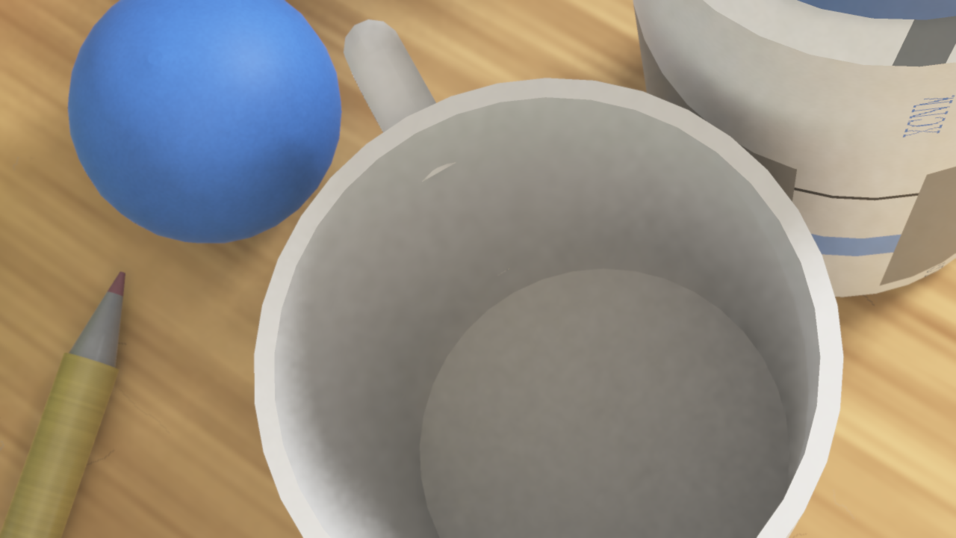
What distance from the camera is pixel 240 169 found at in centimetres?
27.8

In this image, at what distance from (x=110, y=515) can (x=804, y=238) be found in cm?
18.1

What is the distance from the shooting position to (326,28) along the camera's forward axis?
0.332 meters

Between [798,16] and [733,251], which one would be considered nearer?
[798,16]

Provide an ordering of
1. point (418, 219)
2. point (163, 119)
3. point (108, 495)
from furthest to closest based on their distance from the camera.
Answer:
point (108, 495), point (163, 119), point (418, 219)

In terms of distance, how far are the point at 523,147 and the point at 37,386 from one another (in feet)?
0.495

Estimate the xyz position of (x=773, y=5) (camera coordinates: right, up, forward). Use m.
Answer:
(0.037, 0.033, 0.175)

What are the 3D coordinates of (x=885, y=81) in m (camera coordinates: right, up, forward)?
(0.051, 0.024, 0.178)

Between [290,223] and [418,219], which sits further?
[290,223]

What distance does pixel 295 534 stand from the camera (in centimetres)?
30.3

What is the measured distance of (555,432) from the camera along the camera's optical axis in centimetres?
29.5

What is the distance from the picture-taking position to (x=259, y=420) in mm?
201

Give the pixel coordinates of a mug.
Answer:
(544,323)

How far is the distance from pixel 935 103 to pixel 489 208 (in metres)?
0.088

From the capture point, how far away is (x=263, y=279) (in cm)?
31.9

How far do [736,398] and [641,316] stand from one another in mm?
26

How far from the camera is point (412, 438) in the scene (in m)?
0.292

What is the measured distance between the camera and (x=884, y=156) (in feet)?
0.674
